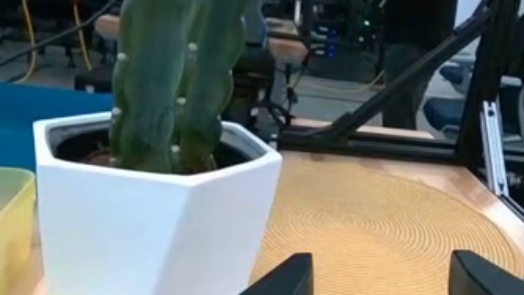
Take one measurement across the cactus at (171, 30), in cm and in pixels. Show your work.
True span: about 6.2 cm
Edges: (121, 22), (243, 42)
Apparent span = sqrt((243 - 121)^2 + (42 - 22)^2) = 124 px
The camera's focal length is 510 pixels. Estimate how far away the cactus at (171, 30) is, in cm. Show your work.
Distance from the camera = focal length * true span / apparent span = 510 * 6.2 / 124 = 25.5 cm
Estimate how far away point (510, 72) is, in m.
2.623
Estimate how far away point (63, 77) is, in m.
3.494
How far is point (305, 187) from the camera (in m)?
0.661
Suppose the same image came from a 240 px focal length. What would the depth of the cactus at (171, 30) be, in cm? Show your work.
Distance from the camera = focal length * true span / apparent span = 240 * 6.2 / 124 = 12.0 cm
